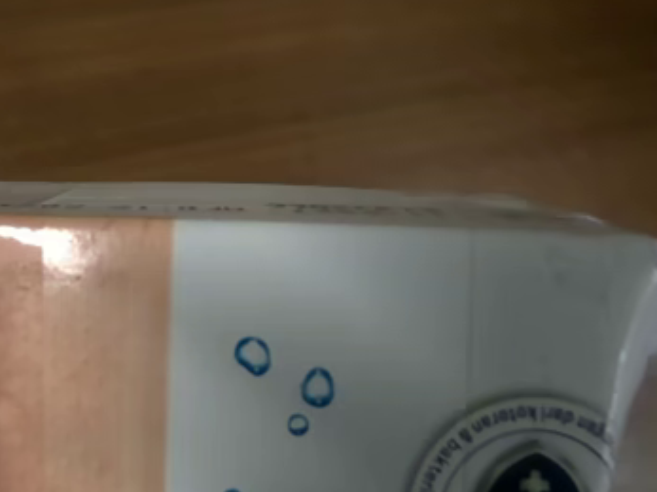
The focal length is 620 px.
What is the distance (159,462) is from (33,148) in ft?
1.002

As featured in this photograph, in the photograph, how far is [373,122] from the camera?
407 mm

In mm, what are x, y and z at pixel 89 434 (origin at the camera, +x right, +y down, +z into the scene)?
(-24, 19, 57)

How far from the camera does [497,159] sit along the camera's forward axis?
17.12 inches

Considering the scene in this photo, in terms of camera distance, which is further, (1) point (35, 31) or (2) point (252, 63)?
(2) point (252, 63)

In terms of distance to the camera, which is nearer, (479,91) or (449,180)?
(449,180)

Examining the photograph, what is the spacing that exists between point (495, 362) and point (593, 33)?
512 millimetres

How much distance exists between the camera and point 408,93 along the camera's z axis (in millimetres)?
424

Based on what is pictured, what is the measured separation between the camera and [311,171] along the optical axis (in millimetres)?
379

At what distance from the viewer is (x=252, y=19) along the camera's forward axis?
0.396m

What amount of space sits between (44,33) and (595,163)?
0.377 m

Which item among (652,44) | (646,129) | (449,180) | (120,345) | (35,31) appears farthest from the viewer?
(652,44)

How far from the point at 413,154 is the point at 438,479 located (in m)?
0.360

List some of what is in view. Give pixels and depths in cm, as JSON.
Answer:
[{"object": "boxy white pack", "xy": [243, 419], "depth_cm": 5.9}]

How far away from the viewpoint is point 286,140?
379mm

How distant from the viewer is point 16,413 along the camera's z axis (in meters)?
0.056

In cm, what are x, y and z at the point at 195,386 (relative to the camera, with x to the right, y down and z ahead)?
(-1.3, 1.4, 5.8)

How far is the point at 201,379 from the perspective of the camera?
0.058 meters
